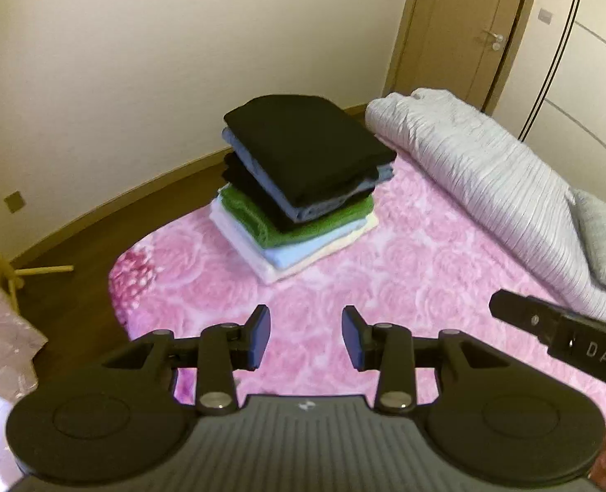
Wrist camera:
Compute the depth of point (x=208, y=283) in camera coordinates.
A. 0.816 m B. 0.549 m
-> B
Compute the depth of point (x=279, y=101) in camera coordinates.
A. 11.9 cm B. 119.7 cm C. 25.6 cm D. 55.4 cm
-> D
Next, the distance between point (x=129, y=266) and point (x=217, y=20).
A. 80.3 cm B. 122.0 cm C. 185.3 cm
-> B
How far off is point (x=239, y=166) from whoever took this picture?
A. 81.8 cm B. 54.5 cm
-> B
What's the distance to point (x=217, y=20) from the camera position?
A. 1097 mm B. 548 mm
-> A
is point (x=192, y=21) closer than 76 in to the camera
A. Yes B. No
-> A
